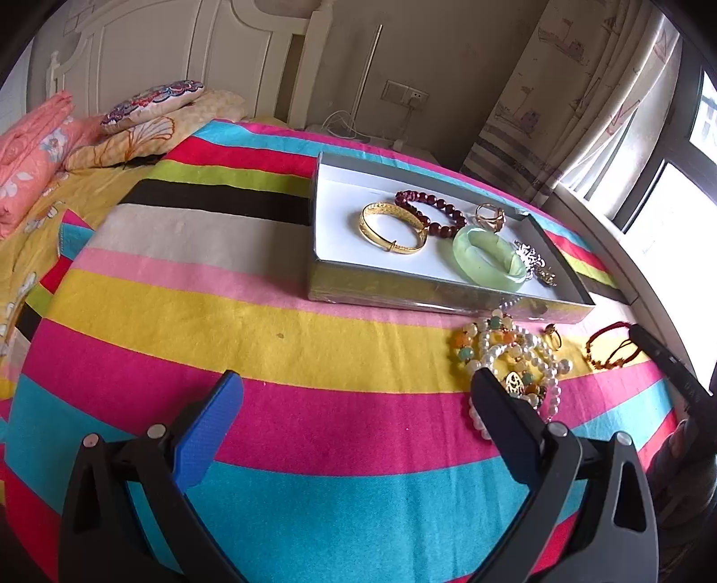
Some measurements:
- measured depth of the spot at (580,250): 16.7 inches
- the spot at (451,84) depth estimate: 32.0 inches
- distant one of the spot at (573,158), the spot at (387,502): the spot at (573,158)
- the spot at (402,486) observed depth: 4.2 inches
- the spot at (282,396) z-depth: 4.8 inches
- depth to the spot at (349,150): 14.2 inches
